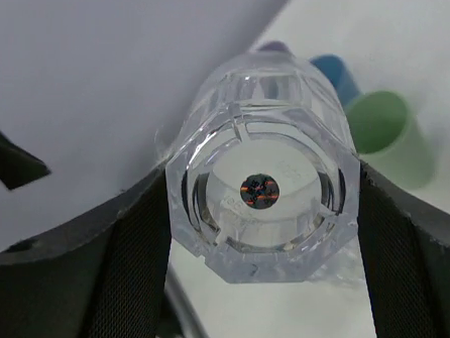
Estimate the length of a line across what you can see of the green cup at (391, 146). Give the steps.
True span ≈ 13.4 cm
Edges: (367, 94), (411, 189)
Apparent span = √((411 − 367)² + (189 − 94)²) = 105 px
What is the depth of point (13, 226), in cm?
81.9
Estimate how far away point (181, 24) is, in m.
0.858
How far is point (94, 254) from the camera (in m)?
0.074
